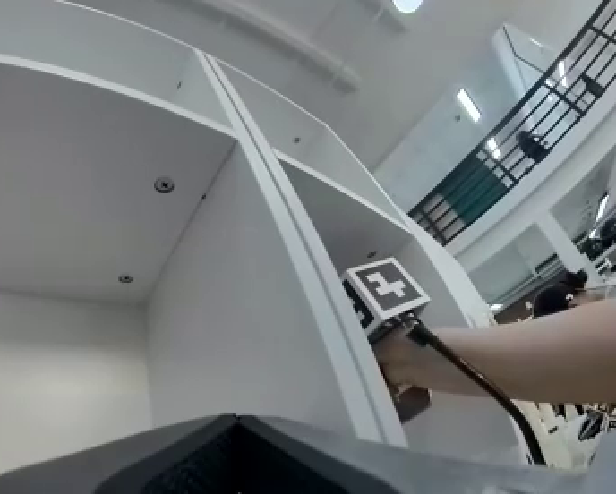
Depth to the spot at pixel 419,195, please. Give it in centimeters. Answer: 411.7 cm
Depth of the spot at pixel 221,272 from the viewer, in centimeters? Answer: 16.7 cm
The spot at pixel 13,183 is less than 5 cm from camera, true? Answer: no
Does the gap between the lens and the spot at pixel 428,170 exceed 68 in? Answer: yes
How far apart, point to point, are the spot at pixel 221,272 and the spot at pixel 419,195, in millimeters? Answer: 4384 mm
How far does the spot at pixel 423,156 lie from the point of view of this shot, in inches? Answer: 163.4 in
